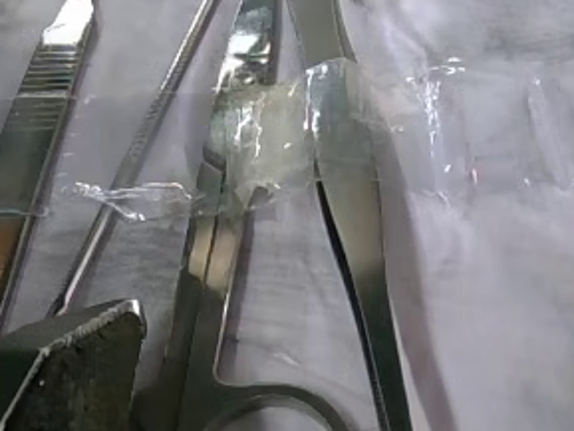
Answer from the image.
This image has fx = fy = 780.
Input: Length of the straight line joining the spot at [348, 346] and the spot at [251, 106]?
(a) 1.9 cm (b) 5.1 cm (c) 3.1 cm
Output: (b) 5.1 cm
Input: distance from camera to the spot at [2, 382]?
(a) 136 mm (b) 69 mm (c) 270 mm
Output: (b) 69 mm
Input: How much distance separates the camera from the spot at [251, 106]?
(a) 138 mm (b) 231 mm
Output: (a) 138 mm
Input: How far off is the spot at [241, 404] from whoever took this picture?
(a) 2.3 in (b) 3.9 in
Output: (b) 3.9 in
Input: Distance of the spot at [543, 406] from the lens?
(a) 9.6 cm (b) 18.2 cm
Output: (a) 9.6 cm
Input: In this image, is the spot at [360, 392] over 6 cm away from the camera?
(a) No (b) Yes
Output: (b) Yes
